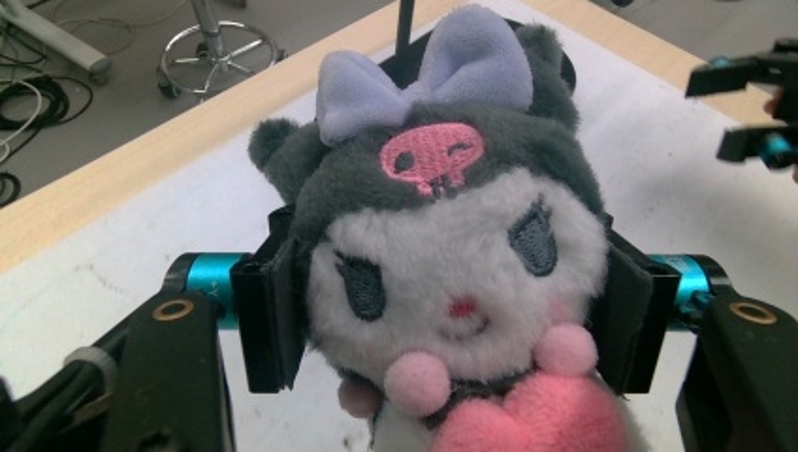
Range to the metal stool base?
Around 113.9cm.
